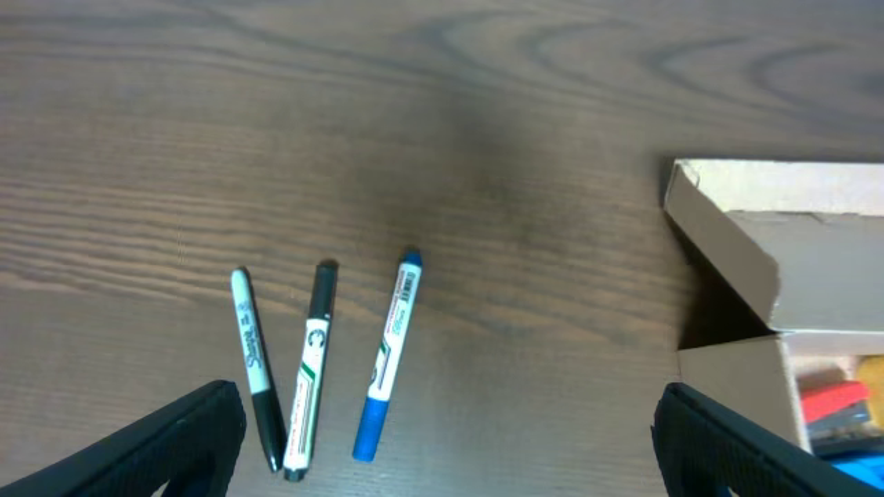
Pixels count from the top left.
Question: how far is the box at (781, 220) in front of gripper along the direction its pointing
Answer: That'd be 9.1 inches.

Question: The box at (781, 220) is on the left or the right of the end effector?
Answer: Easy: right.

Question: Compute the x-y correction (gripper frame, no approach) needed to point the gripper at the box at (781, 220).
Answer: Move the gripper 9.7 inches right and 2.0 inches down.

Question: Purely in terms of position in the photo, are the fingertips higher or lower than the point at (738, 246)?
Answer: In the photo, the fingertips appear lower than the point at (738, 246).

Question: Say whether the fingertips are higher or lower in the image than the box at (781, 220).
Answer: The fingertips are lower in the image.

